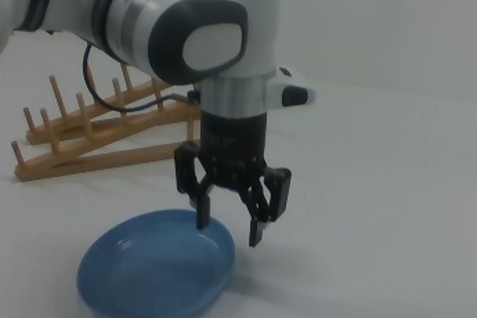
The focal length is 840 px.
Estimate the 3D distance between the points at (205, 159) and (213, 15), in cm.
22.3
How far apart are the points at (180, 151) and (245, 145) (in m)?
0.098
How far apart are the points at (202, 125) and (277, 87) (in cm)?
9.5
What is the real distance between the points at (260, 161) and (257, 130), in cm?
4.1
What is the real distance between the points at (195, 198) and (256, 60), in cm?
20.9
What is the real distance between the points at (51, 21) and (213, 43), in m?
0.162
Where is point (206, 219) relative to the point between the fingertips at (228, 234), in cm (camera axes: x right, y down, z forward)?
-2.8, -1.6, 1.4
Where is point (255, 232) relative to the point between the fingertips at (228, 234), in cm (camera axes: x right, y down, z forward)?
3.2, -0.6, -3.4
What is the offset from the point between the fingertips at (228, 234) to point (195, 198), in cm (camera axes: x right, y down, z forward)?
-3.9, -4.4, -1.4
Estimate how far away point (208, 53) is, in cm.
80.5
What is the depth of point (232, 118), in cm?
92.3
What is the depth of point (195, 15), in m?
0.785
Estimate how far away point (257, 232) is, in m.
0.976
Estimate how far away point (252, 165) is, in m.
0.938
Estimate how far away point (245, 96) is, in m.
0.882
